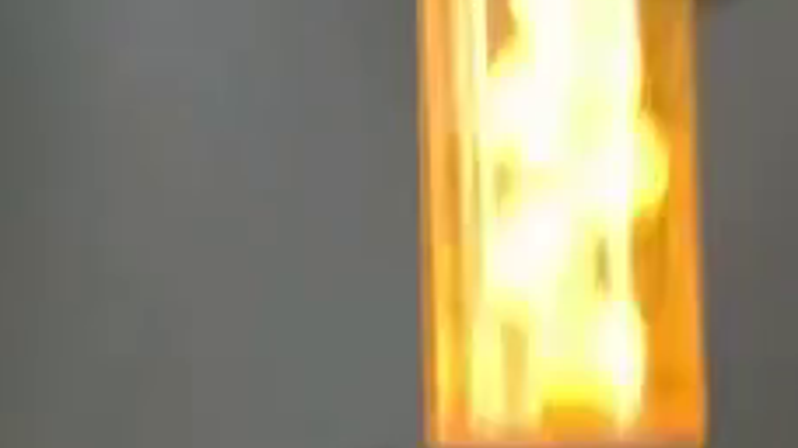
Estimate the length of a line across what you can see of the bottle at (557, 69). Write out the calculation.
Real size ≈ 2.1 cm
Opposite edges: (423, 71), (692, 68)
Apparent size = √((692 − 423)² + (71 − 68)²) = 269 px
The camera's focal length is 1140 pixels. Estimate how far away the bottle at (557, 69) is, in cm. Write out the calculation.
Depth = focal length × real size ÷ apparent size = 1140 × 2.1 ÷ 269 = 8.9 cm
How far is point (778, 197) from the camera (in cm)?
25.7
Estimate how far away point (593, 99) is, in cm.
8.5
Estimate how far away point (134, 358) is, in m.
0.252
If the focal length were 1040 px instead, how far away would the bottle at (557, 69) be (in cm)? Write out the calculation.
Depth = focal length × real size ÷ apparent size = 1040 × 2.1 ÷ 269 = 8.1 cm
